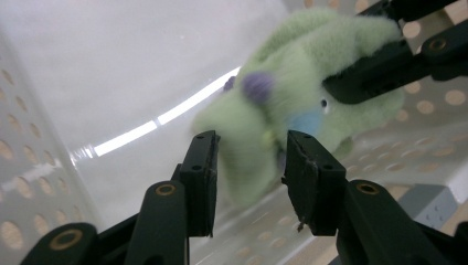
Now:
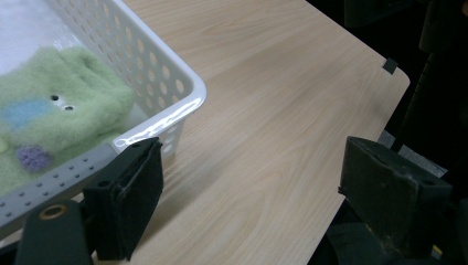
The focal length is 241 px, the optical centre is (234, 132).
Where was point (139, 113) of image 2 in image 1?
hidden
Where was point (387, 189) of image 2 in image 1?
on the gripper
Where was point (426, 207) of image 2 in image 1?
on the gripper
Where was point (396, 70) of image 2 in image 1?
out of view
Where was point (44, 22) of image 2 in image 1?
out of view
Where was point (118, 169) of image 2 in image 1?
on the gripper
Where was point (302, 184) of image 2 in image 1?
out of view
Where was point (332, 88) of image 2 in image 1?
out of view
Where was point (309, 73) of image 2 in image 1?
out of view
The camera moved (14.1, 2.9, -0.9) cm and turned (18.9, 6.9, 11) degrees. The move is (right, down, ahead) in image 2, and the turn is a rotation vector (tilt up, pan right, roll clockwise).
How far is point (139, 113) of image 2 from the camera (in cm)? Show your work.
In image 1: hidden, so can't triangulate
Depth by eye ≈ 22.0 cm
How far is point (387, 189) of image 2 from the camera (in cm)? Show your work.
In image 1: it moves with the camera, so can't triangulate
Depth by eye ≈ 6.8 cm
